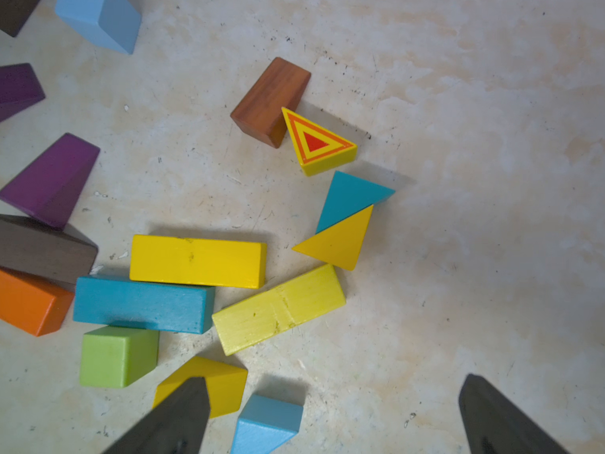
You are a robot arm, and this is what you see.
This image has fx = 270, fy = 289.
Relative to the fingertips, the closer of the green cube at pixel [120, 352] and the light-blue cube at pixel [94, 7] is the green cube.
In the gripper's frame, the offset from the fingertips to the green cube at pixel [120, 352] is 5.4 inches left, 2.0 inches down and 2.1 inches forward.
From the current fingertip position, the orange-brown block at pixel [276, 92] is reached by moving 1.7 inches left, 3.4 inches up and 5.8 inches forward.
